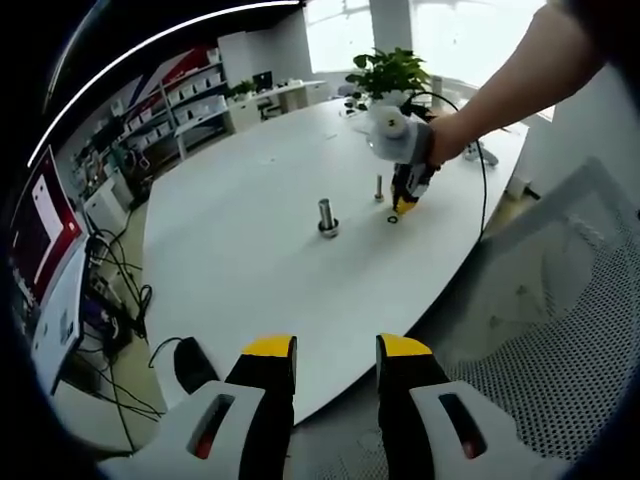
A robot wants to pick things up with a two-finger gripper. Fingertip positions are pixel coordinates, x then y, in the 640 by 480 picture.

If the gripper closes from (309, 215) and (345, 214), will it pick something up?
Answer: Yes

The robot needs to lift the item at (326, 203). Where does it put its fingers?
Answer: [[309, 219], [344, 215]]

